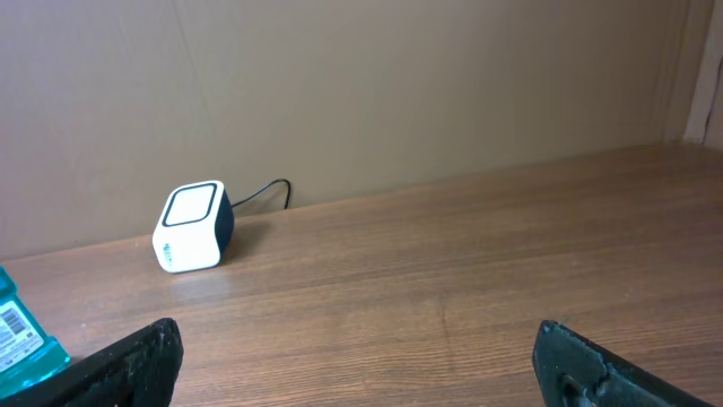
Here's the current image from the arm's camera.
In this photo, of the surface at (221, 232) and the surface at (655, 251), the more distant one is the surface at (221, 232).
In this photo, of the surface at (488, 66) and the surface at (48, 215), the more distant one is the surface at (48, 215).
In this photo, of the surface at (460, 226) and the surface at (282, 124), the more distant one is the surface at (282, 124).
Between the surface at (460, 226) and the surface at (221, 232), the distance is 33.3 cm.
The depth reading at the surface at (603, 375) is 6.9 cm.
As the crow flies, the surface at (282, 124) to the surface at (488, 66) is 33.2 cm.
